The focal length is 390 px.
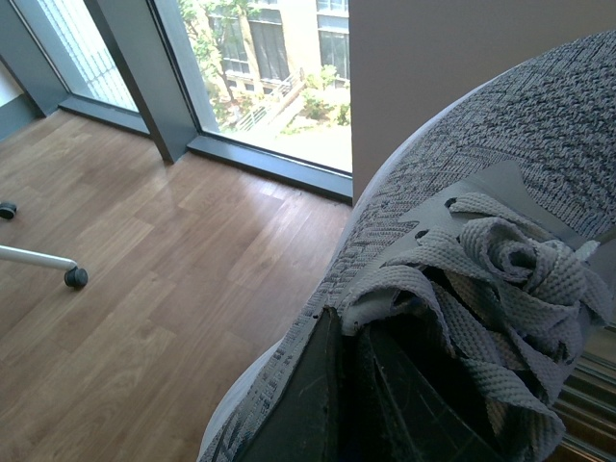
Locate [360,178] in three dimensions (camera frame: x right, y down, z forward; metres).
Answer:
(0.088, -0.095, 0.641)

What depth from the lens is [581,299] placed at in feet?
0.286

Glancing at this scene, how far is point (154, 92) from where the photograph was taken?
125.4 centimetres

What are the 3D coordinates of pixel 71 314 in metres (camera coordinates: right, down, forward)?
(-0.639, 0.213, 1.030)

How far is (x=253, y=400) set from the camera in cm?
9.4

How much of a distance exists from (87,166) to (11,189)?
287mm

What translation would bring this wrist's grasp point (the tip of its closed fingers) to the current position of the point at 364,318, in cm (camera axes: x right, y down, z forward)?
(0.3, -0.4, -2.2)

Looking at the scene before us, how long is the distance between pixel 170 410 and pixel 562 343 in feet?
2.934

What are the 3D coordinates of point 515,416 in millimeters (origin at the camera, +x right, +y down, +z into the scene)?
(45, 39, 82)

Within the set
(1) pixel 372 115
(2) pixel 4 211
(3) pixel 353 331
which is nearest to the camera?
(3) pixel 353 331

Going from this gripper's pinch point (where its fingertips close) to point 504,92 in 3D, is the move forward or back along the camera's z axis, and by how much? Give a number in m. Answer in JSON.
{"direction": "forward", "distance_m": 0.031}

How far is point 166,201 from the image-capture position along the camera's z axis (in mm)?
1290

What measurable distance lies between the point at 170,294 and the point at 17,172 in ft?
3.338

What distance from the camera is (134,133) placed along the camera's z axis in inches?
63.69

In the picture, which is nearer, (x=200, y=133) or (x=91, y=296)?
(x=91, y=296)

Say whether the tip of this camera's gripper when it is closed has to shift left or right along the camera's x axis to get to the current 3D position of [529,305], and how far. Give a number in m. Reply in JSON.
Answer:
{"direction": "right", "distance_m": 0.040}

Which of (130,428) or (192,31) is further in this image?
(192,31)

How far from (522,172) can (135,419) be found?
93.8 cm

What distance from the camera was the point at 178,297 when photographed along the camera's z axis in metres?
1.020

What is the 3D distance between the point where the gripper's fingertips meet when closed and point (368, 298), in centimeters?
2.1

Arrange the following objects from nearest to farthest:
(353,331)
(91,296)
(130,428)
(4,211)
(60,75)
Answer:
(353,331), (130,428), (91,296), (4,211), (60,75)

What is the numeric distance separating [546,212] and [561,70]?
57 mm

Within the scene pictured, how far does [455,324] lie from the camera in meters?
0.086

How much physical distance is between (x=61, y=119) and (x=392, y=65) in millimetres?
1850

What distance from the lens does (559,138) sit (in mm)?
112

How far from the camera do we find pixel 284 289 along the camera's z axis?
995mm

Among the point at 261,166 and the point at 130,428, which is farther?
the point at 261,166
